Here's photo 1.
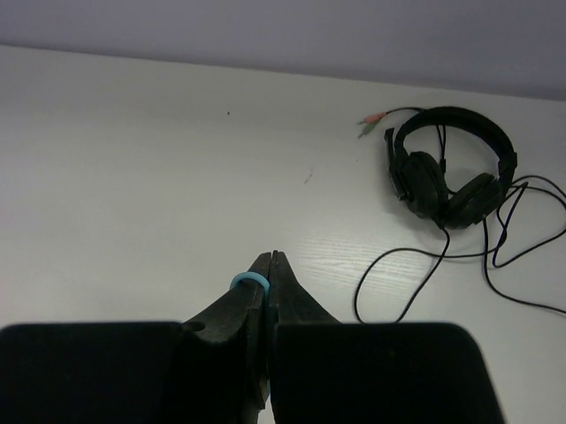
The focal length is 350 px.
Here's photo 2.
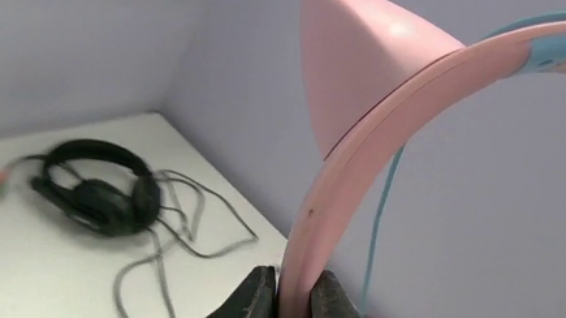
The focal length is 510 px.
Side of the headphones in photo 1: right.
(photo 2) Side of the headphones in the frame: left.
